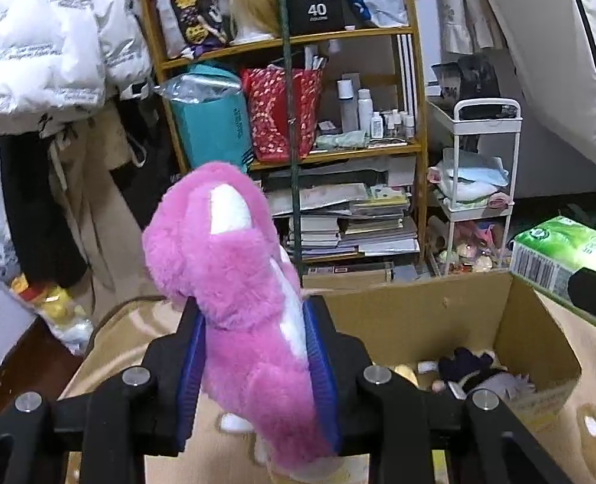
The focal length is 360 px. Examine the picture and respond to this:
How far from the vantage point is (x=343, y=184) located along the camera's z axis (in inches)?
41.82

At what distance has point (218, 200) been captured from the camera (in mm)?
101

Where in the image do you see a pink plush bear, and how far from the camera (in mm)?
(232, 295), 92 mm

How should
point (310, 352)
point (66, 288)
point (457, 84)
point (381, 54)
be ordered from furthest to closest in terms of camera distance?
point (381, 54) > point (66, 288) > point (457, 84) > point (310, 352)

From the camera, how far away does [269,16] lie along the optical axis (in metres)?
0.801

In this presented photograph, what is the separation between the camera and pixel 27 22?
0.447 m

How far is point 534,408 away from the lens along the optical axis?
7.95 inches

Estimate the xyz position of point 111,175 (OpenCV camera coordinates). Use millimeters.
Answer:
(-511, -178, 900)

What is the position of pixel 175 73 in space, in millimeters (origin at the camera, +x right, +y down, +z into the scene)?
(-316, -442, 847)

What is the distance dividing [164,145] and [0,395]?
98.7 cm

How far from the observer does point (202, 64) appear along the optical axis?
832 mm

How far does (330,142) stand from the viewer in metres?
0.979

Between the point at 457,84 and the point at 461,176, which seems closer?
the point at 457,84

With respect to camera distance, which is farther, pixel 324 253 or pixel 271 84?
pixel 324 253

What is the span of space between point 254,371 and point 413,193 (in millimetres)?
1059

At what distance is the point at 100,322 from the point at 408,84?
4.026ft

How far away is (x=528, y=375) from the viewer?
10.87 inches

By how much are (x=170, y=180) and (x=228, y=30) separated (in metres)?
0.488
